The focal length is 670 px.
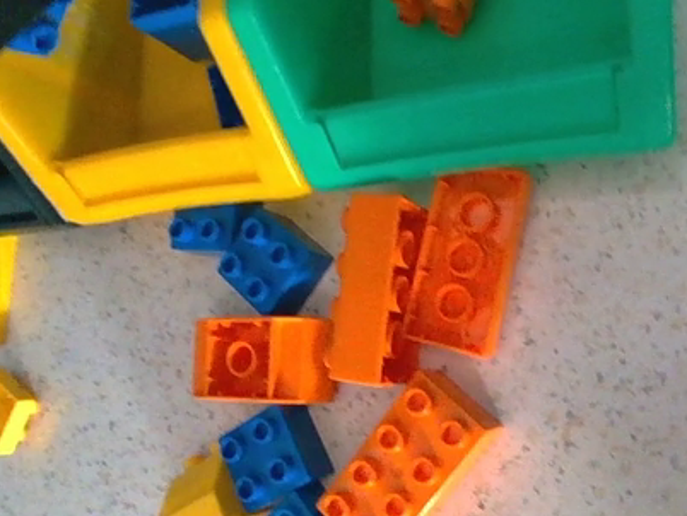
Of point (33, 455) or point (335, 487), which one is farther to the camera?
point (33, 455)

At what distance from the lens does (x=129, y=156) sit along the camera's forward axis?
0.869ft

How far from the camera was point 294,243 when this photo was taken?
25.5cm

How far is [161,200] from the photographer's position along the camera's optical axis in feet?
0.888

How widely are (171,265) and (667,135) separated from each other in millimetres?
214

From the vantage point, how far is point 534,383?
0.728 ft

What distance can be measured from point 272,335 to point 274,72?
0.093m

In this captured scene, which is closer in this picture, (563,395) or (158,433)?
(563,395)

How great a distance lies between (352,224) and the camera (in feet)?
0.752

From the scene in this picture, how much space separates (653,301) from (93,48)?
0.826 feet

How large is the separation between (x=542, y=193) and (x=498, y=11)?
70 millimetres

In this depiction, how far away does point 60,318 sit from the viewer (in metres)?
0.340

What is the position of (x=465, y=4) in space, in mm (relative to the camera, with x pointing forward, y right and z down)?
(234, 42, -87)

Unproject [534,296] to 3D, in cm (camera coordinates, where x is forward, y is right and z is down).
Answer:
(22.6, 6.6, 1.3)

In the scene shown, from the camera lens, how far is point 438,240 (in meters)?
0.238

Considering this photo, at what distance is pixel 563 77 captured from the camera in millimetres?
188

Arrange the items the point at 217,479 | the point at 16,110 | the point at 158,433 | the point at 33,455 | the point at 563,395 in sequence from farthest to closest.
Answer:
the point at 33,455, the point at 158,433, the point at 16,110, the point at 217,479, the point at 563,395
